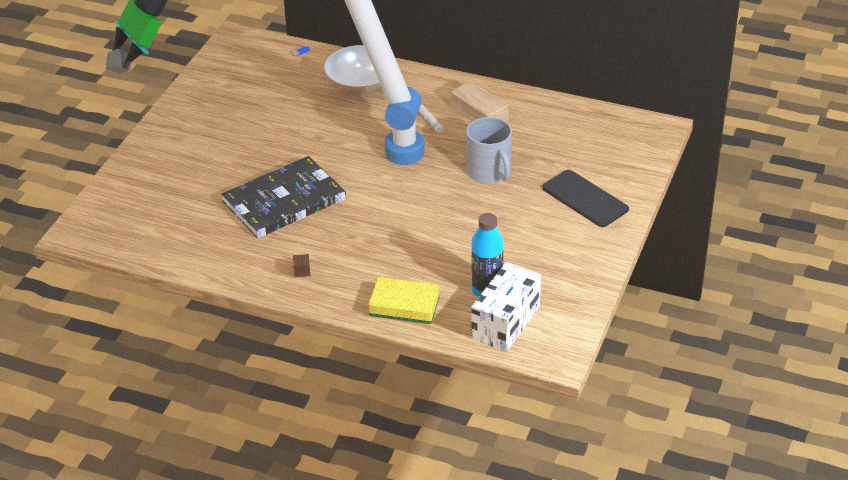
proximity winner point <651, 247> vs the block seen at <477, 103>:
block seen at <477, 103>
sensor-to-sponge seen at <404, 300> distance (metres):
2.67
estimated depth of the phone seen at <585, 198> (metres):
2.89
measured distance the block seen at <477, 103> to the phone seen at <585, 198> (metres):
0.31
